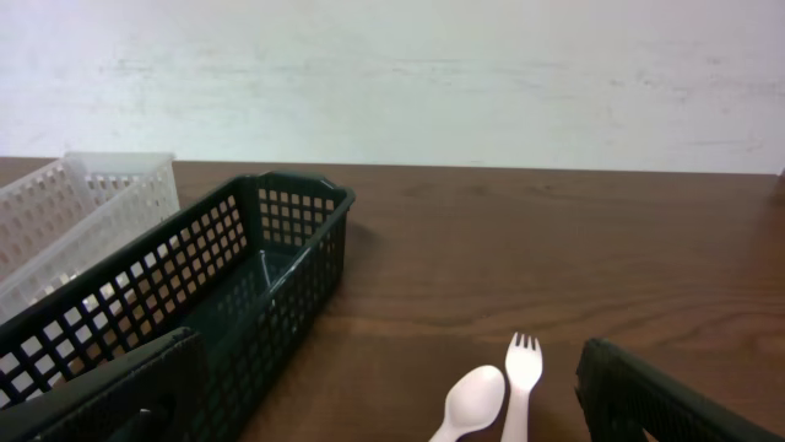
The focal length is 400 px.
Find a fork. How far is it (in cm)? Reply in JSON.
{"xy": [524, 351], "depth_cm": 29.9}
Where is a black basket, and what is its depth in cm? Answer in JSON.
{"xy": [229, 271], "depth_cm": 38.5}
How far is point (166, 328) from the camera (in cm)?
32.1
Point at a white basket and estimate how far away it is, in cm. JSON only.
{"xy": [50, 221], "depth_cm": 37.3}
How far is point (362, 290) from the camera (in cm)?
37.1
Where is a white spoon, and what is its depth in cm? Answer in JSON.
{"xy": [475, 397], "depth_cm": 26.7}
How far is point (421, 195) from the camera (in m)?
0.532
